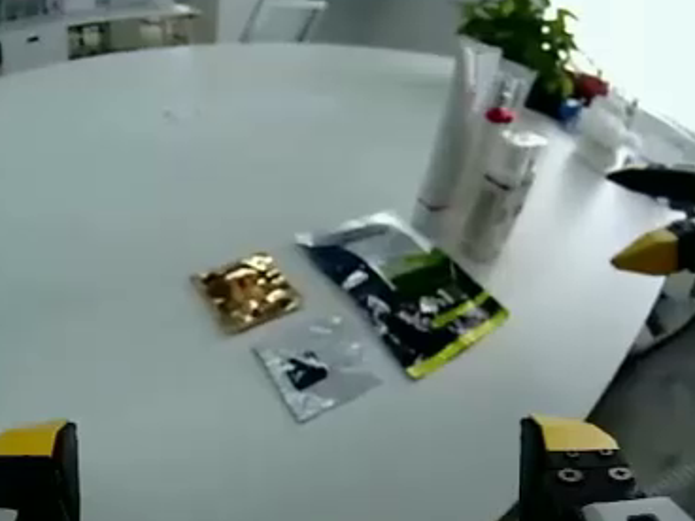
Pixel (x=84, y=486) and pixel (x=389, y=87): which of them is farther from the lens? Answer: pixel (x=389, y=87)
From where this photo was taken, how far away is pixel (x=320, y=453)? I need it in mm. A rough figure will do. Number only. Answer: 205
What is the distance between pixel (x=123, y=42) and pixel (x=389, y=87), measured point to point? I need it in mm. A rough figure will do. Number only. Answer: 4046
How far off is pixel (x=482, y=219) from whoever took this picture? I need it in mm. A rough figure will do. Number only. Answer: 351
